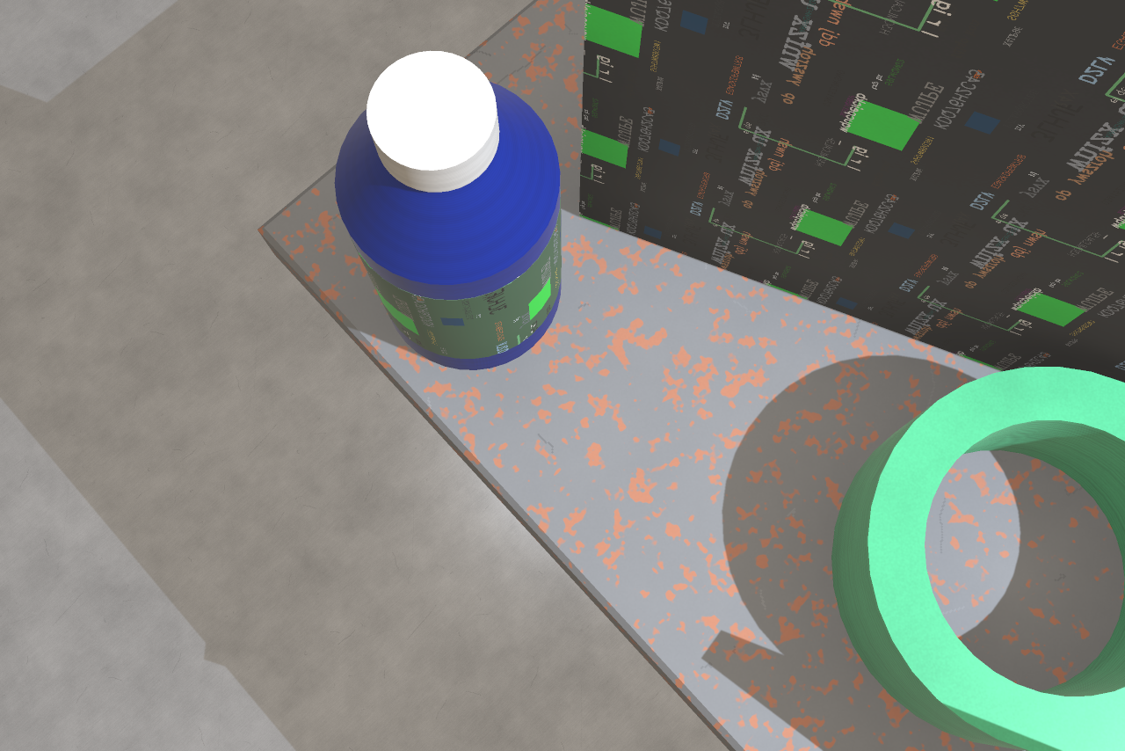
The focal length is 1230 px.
**Tell me how far into the scene pixel 375,120 sits, measured from the camera. Give it in cm.**
28.4 cm

**Estimate, in the real 3D scene, the distance from pixel 1077,160 to the bottle at 454,210. Give it in cm.**
14.2 cm

**Depth estimate for the bottle at 454,210, please. Give it in cm.**
30.0 cm

**Distance of pixel 641,322 from camera < 20 cm? Reply YES or NO.**
NO

**What distance is there between pixel 516,331 and pixel 641,322? Give it in cm.**
5.2 cm

